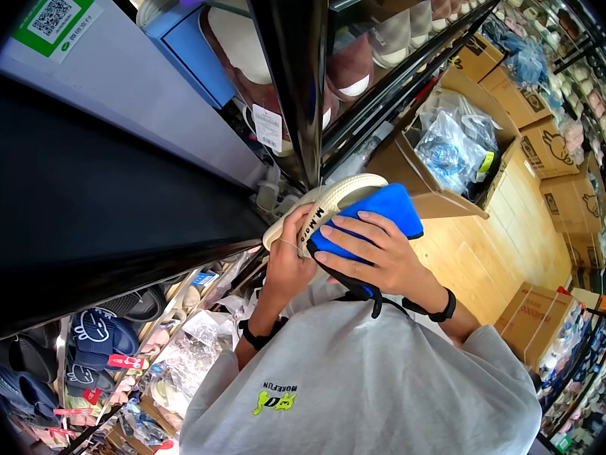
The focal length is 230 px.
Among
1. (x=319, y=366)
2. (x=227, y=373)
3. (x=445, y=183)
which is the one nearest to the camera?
(x=319, y=366)

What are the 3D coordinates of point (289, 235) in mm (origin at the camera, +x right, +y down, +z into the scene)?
(-19, 11, 324)

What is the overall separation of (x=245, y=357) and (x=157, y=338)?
0.444m

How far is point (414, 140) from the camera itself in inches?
32.51

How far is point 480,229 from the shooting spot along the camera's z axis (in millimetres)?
1490

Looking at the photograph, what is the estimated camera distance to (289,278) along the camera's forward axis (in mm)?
338

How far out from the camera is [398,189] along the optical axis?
28.8 centimetres

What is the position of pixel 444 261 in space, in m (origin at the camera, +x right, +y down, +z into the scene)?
(1.047, 0.248, 1.487)

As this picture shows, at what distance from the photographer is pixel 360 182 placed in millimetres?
298

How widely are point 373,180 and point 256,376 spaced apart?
0.979ft

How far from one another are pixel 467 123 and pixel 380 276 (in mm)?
858

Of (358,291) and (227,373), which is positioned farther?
(227,373)

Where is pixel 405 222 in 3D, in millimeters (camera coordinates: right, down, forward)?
(137, -7, 290)

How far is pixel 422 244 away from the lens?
1.542m

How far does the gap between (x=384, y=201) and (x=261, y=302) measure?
258mm

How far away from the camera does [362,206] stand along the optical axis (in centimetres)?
28.7

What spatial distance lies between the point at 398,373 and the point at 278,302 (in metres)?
0.212

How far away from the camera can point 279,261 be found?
32.7 centimetres

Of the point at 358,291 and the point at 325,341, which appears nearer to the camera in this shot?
the point at 358,291

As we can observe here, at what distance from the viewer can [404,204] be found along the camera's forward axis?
0.287 m

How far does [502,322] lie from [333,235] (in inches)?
89.47

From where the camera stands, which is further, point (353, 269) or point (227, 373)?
point (227, 373)

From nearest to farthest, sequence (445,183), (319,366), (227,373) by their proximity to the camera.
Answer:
(319,366), (227,373), (445,183)
